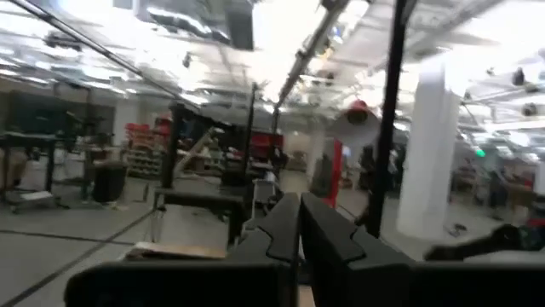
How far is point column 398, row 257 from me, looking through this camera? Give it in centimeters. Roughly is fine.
6 cm.
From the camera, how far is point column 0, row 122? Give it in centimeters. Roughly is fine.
326 cm.
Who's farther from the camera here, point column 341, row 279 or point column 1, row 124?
Point column 1, row 124.
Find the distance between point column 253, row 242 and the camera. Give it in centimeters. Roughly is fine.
7 cm.
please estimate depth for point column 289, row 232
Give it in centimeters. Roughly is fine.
7 cm.
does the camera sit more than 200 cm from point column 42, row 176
Yep.
